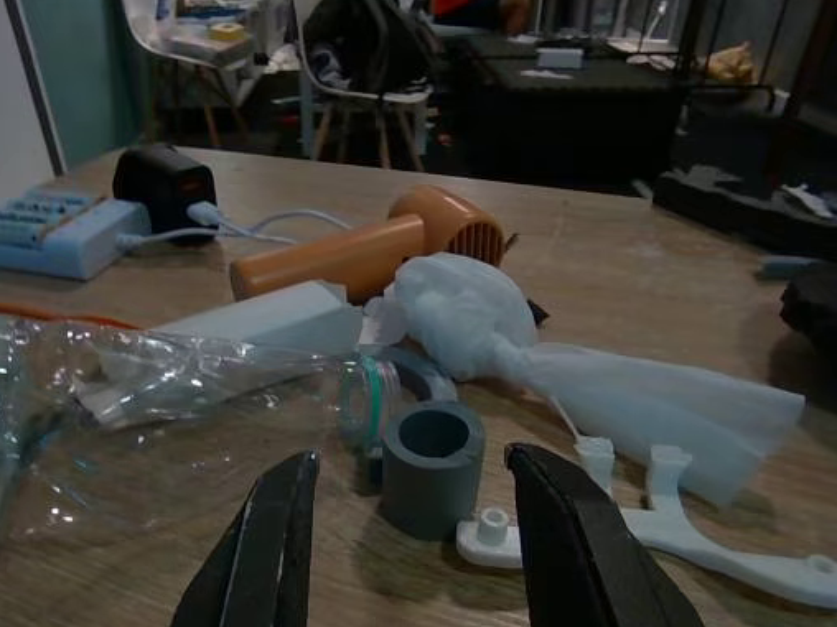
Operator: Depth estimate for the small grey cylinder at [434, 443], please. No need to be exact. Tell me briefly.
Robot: Roughly 20 cm.
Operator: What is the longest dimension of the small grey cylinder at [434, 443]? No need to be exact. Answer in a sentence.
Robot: My estimate is 4 cm.
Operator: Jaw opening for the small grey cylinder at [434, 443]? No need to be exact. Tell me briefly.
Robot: Around 3 cm, I'd say.
